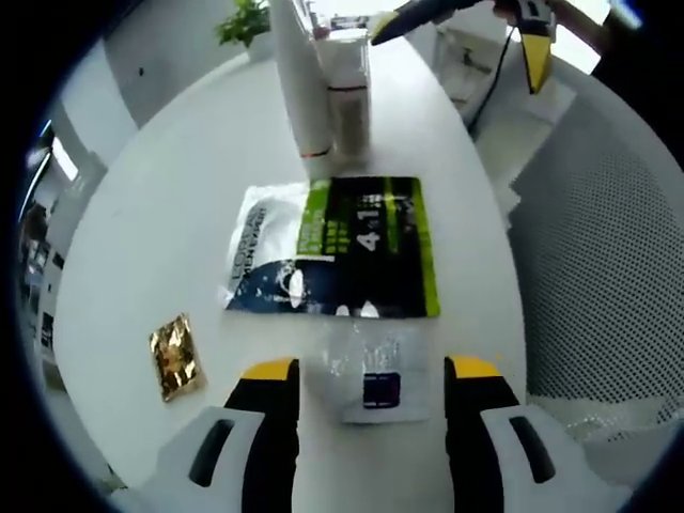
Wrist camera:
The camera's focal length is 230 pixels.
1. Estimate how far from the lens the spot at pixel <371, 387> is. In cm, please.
About 12.0 cm.
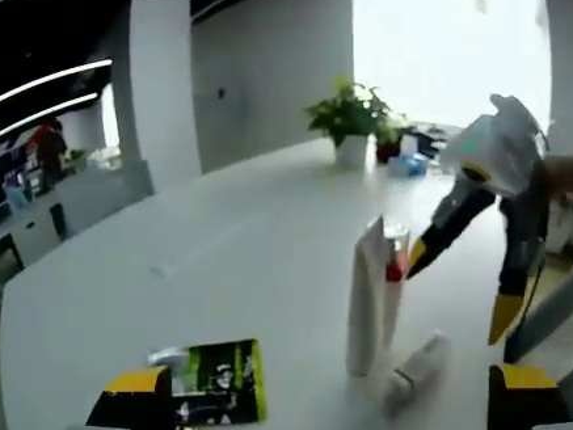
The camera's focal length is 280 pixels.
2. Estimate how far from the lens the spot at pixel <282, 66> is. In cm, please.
About 253.5 cm.
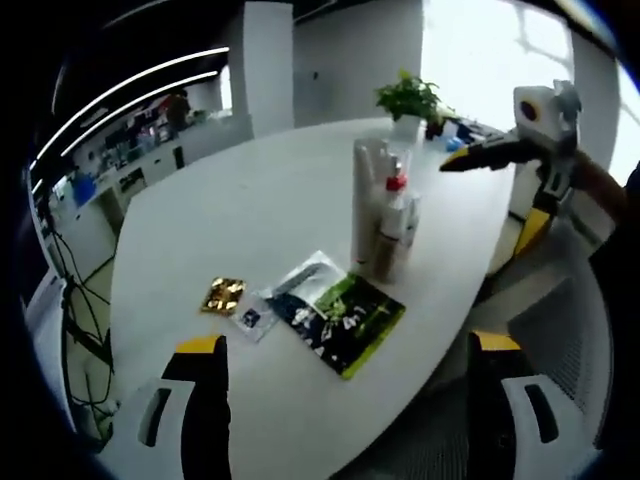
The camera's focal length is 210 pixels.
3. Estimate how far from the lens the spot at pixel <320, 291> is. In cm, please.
About 27.6 cm.
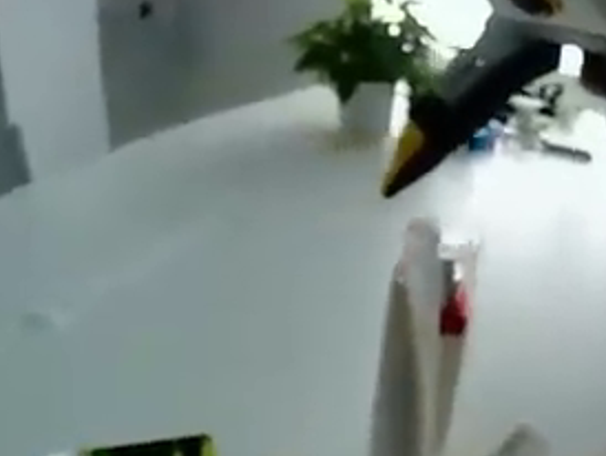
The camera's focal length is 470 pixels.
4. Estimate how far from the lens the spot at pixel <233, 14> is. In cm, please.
About 262.6 cm.
